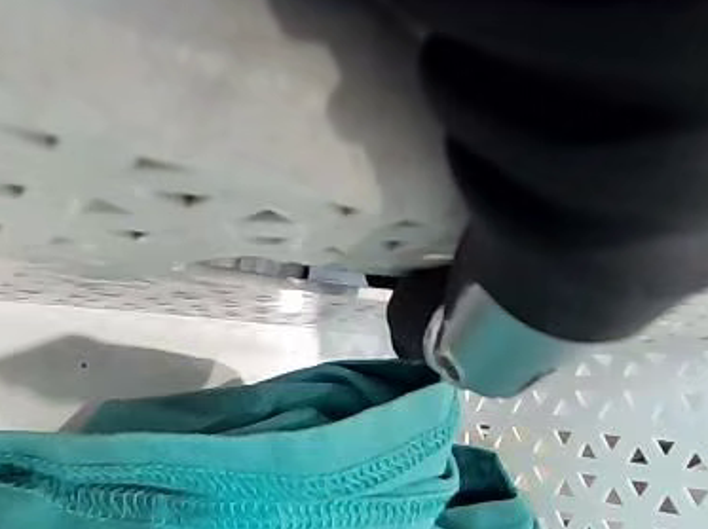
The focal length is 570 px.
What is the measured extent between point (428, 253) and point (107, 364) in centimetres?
16.3

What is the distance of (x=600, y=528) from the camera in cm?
20.2

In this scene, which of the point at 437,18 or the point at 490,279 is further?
the point at 490,279

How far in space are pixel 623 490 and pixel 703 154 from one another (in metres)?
0.183

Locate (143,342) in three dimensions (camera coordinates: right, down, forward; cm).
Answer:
(-8.0, 3.0, 21.4)

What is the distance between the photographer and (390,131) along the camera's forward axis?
0.201ft

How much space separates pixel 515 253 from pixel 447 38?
2.4 centimetres

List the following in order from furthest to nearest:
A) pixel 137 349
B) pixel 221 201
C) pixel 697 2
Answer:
pixel 137 349
pixel 221 201
pixel 697 2

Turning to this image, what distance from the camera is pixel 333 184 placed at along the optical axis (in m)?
0.064

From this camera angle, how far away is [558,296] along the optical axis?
0.066 meters

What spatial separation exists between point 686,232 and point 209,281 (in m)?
0.103

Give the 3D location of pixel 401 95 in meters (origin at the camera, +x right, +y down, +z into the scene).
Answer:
(0.005, -0.017, 0.059)

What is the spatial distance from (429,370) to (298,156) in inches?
2.98

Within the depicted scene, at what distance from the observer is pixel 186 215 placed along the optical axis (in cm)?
7.4

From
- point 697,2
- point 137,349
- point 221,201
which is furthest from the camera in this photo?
point 137,349

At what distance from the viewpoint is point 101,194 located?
0.223ft

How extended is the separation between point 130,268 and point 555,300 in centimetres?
8.5

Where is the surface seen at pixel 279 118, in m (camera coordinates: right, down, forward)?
(-0.007, -0.014, 0.056)

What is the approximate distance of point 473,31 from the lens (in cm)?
4.8

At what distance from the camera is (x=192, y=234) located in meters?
0.082

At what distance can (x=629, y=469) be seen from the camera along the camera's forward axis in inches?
7.75

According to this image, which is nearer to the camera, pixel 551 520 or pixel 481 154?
pixel 481 154
